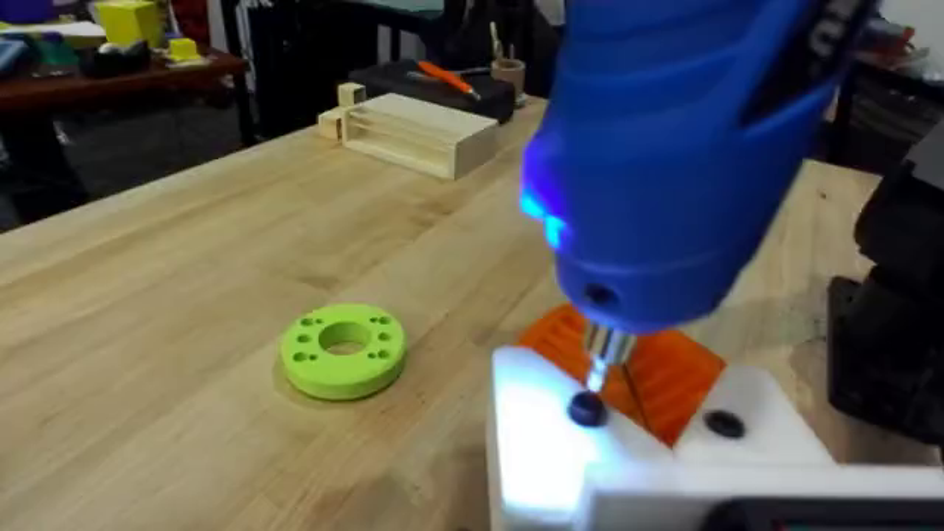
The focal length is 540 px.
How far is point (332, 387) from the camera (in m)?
0.35
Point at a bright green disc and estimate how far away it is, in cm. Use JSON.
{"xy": [332, 375], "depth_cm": 35.8}
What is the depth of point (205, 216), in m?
0.56
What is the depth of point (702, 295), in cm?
9.2
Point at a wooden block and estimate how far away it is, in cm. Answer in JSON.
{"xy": [434, 139], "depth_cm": 67.1}
